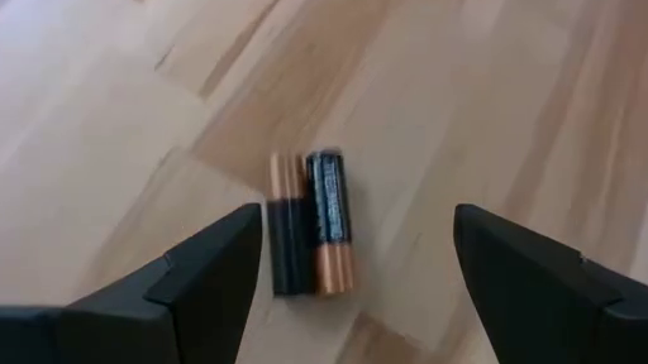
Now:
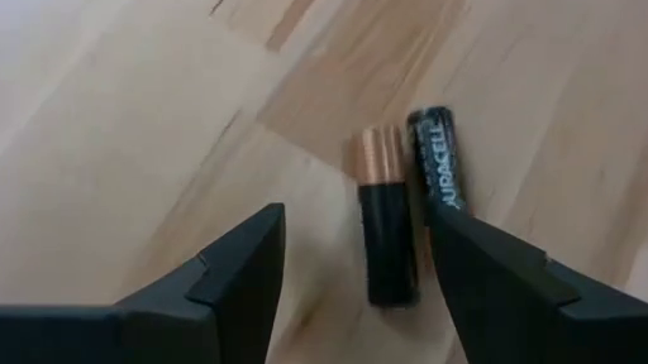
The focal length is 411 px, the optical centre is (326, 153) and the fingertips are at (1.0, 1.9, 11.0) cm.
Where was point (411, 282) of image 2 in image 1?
[316, 281]
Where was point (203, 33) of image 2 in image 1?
[148, 86]
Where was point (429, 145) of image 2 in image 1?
[322, 182]
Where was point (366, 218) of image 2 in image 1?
[271, 227]
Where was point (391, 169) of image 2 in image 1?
[292, 191]
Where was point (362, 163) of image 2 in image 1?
[269, 184]
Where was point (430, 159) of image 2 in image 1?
[322, 193]
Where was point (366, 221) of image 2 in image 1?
[271, 230]
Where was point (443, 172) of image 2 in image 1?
[332, 205]
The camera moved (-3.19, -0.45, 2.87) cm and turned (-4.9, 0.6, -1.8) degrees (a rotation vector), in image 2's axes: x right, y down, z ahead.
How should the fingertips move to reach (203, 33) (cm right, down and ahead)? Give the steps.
In image 1: (148, 86)
Lens distortion: small
Without the rotation = (148, 86) rotated by (4.9, -0.6, 1.8) degrees = (142, 43)
Shift in x = 142 - 203 = -61 px
Pixels from centre = 142 - 326 = -184 px
Depth = (focal length * move right - pixels from centre * move ahead) / shift = (411 * (-3.19) - (-184) * 2.87) / (-61) = (-1311.09 - (-528.08)) / (-61) = -783.01 / (-61) = 12.8 cm
Right of the camera = (x - centre x) * depth / focal length = (203 - 326) * 12.8 / 411 = -3.8 cm
Down from the camera = (y - centre y) * depth / focal length = (33 - 153) * 12.8 / 411 = -3.7 cm
From the fingertips = (right, down, depth) - fingertips = (-3.8, -3.7, 12.8) - (1.0, 1.9, 11.0) = (-4.8, -5.6, 1.8) cm
Between the fingers? no
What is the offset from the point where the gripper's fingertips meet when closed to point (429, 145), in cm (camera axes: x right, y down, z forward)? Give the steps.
In image 1: (322, 182)
Lens distortion: small
Without the rotation = (322, 182) rotated by (4.9, -0.6, 1.8) degrees = (317, 147)
Shift in x = 317 - 429 = -112 px
Pixels from centre = 317 - 326 = -9 px
Depth = (focal length * move right - pixels from centre * move ahead) / shift = (411 * (-3.19) - (-9) * 2.87) / (-112) = (-1311.09 - (-25.83)) / (-112) = -1285.26 / (-112) = 11.5 cm
Right of the camera = (x - centre x) * depth / focal length = (429 - 326) * 11.5 / 411 = 2.9 cm
Down from the camera = (y - centre y) * depth / focal length = (145 - 153) * 11.5 / 411 = -0.2 cm
From the fingertips = (right, down, depth) - fingertips = (2.9, -0.2, 11.5) - (1.0, 1.9, 11.0) = (1.9, -2.1, 0.5) cm
Between the fingers? no
